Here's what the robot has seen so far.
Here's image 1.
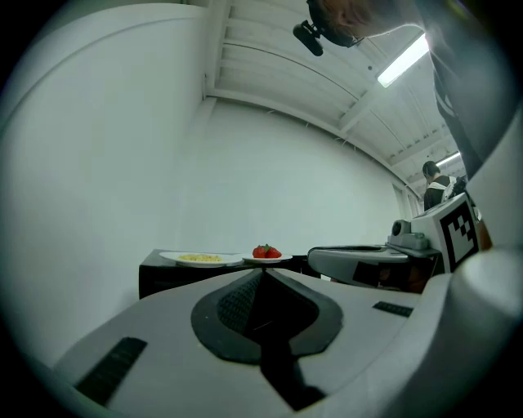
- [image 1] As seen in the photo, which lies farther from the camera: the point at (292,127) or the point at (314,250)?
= point at (292,127)
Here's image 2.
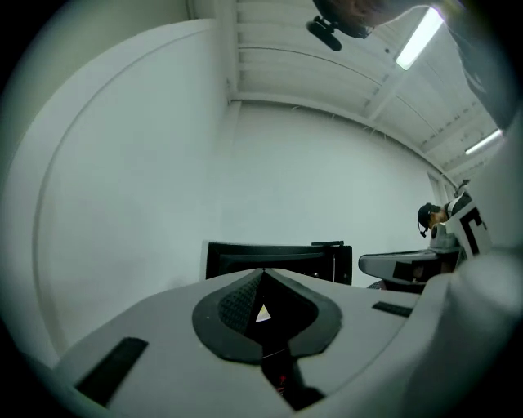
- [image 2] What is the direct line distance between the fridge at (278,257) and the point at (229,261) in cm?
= 10.9
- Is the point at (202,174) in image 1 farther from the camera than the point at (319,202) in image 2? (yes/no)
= No.
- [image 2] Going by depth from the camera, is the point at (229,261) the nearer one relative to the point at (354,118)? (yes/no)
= Yes.
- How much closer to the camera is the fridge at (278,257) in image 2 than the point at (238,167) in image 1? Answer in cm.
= 80.6
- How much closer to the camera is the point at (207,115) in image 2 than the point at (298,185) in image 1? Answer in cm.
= 42.5
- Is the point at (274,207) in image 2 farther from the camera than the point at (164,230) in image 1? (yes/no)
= Yes.
